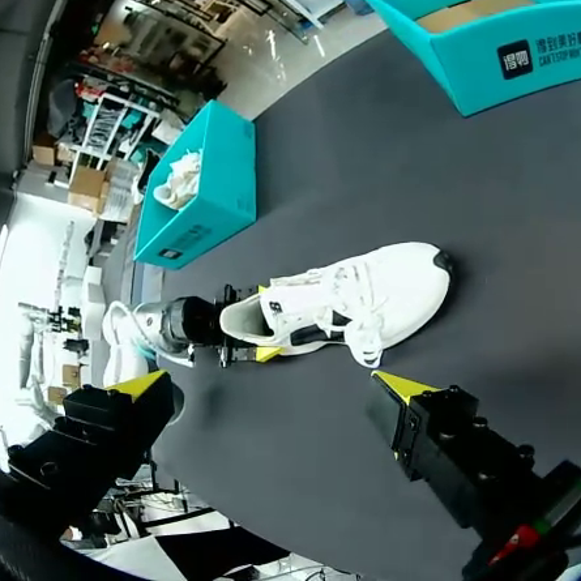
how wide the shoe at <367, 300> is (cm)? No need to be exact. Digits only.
10

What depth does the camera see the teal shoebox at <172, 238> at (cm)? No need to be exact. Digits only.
59

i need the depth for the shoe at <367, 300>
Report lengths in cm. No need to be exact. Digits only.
27

